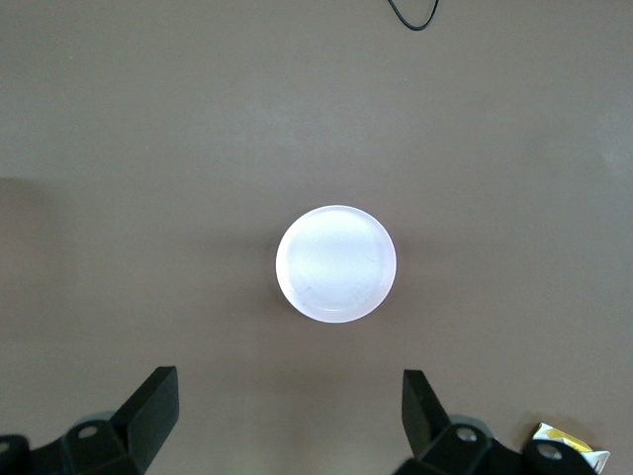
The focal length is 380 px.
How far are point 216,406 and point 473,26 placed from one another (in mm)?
717

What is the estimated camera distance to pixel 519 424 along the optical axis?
0.66 metres

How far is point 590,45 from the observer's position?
1.830ft

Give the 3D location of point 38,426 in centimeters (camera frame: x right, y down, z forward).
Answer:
(-47.4, 31.5, 64.0)

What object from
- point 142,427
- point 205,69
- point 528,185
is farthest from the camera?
point 528,185

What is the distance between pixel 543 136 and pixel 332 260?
1.227 feet

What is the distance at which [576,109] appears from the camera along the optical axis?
57.3 cm

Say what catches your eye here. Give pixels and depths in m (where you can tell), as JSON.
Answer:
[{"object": "crumpled yellow-and-white packet", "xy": [564, 435]}, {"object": "pink-white plate", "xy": [336, 263], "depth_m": 0.602}]

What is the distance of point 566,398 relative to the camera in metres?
0.65

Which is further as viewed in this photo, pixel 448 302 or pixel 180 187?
pixel 448 302

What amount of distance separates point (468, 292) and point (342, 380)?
0.25 m

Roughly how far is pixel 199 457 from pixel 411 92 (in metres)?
0.69

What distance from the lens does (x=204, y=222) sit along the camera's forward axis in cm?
59.0

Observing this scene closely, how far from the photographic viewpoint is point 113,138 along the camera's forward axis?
56.6 cm

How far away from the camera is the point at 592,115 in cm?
57.5

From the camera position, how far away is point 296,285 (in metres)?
0.60

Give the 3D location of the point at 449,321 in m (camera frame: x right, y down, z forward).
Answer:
(0.214, 0.134, 0.625)

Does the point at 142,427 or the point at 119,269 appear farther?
the point at 119,269
